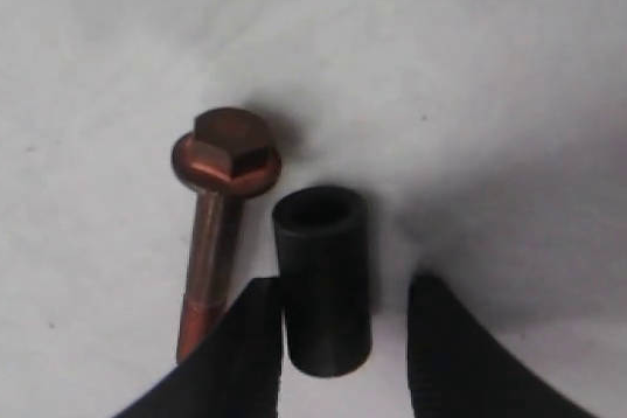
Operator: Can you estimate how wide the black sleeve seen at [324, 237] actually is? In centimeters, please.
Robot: ~1.7 centimeters.
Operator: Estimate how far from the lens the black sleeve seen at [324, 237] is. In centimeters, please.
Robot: ~10.1 centimeters.
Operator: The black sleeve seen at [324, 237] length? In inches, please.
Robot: ~1.5 inches.
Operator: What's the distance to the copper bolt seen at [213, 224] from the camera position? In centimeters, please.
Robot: ~11.0 centimeters.
